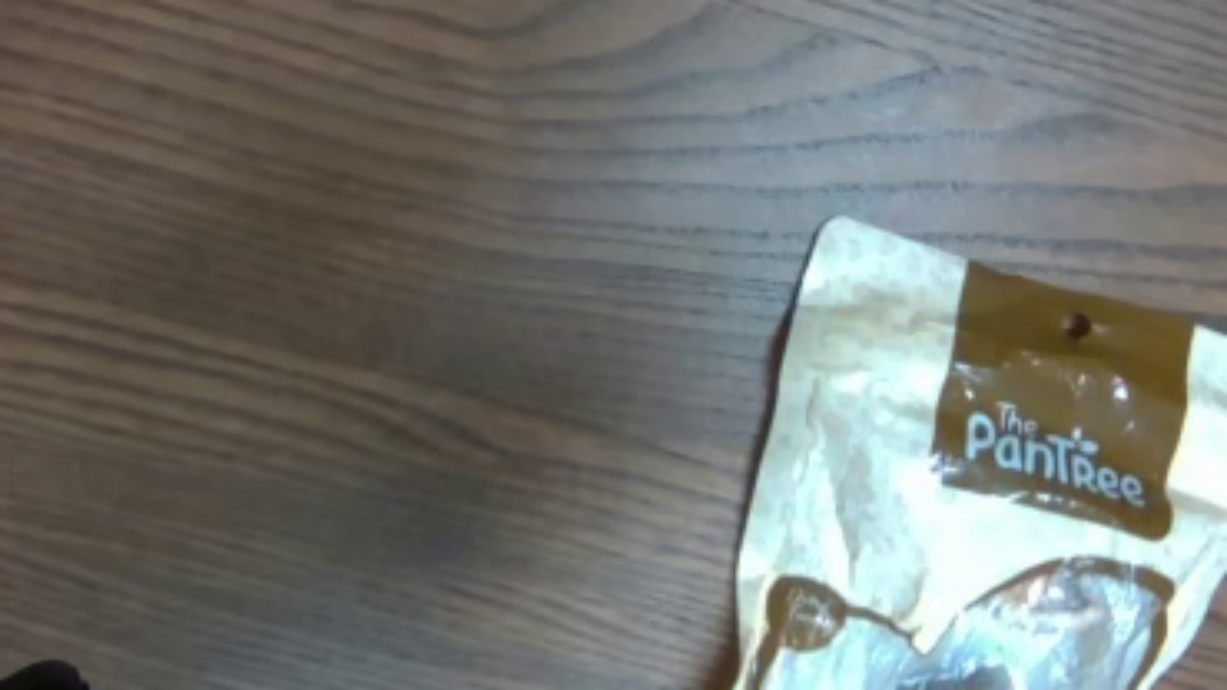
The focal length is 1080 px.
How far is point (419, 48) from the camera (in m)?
0.29
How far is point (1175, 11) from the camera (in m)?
0.30
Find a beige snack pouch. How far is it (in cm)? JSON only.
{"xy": [1036, 452], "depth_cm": 29.0}
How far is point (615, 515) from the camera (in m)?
0.31
